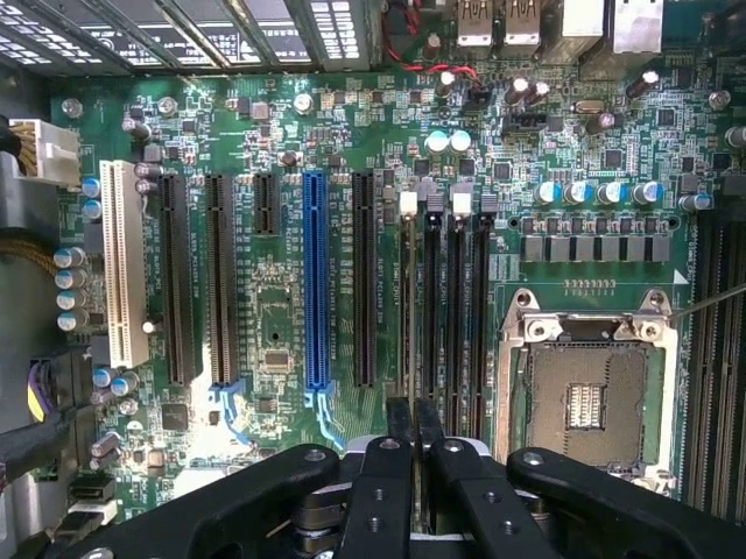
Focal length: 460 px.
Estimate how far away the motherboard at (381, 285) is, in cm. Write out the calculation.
Actual size ≈ 26.4 cm
Endpoints: (72, 298), (692, 273)
Apparent size = sqrt((692 - 72)^2 + (298 - 273)^2) = 621 px
Depth = focal length * actual size / apparent size = 460 * 26.4 / 621 = 19.6 cm
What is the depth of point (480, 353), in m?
0.195
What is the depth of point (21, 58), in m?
0.175
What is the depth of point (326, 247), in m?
0.192
